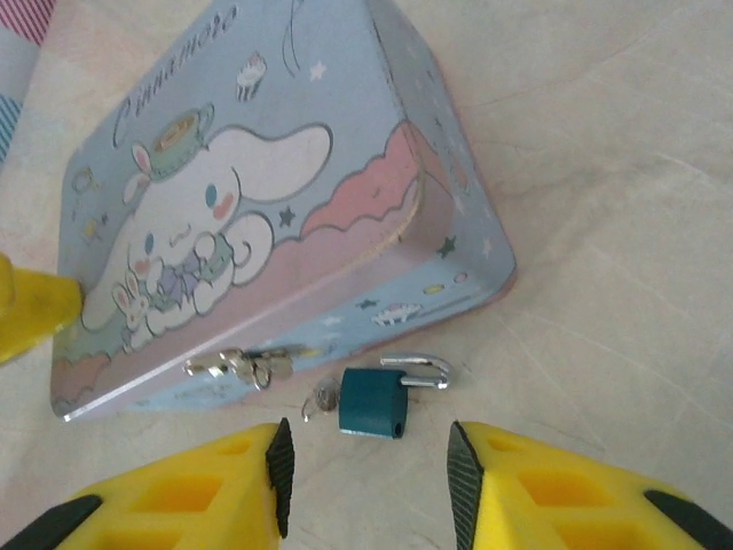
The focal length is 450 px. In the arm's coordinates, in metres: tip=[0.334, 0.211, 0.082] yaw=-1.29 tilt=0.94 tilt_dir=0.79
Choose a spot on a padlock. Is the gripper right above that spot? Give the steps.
Padlock: at (372, 403)
Going straight down, the gripper lands at: (488, 437)
Gap right in the image ≈ -0.038 m
Gap up in the image ≈ 0.012 m
Image right, in the arm's axes = (cos(yaw), sin(yaw)) = (cos(-1.29), sin(-1.29)) = (0.277, -0.961)
Image up, in the arm's axes = (-sin(yaw), cos(yaw)) = (0.961, 0.277)
Move = gap right × image right + gap up × image up = -0.038 × (0.277, -0.961) + 0.012 × (0.961, 0.277) = (0.001, 0.040) m
Target = tip + move = (0.334, 0.211) + (0.001, 0.040) = (0.335, 0.251) m
Distance to move = √(0.001² + 0.040²) = 0.040 m
Lined up (within 0.02 m)? 0.040 ≥ 0.02, so no
